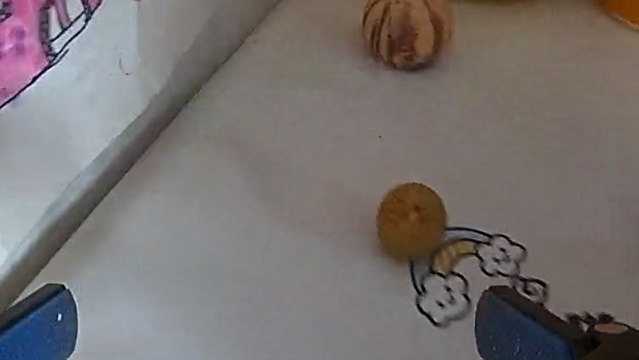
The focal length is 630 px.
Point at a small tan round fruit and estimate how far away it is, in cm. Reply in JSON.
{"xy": [414, 218], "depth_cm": 22.2}
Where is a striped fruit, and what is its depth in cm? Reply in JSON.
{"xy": [408, 19], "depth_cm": 31.5}
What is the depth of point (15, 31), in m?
0.166
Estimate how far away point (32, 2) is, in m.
0.170
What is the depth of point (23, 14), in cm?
16.8
